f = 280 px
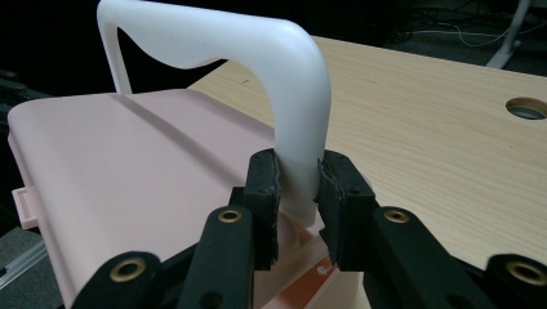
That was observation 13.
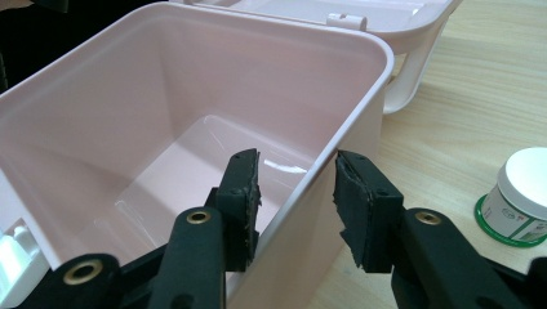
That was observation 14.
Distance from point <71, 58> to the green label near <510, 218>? 31.2 cm
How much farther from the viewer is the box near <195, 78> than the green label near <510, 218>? 11.4 cm
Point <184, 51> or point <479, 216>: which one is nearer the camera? Point <479, 216>
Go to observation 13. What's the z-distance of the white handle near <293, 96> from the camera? 8.3 cm
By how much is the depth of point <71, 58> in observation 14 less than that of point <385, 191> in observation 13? 12.7 cm
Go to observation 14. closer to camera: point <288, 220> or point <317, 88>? Point <288, 220>
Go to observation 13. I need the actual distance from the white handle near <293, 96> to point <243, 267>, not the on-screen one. 5.1 cm
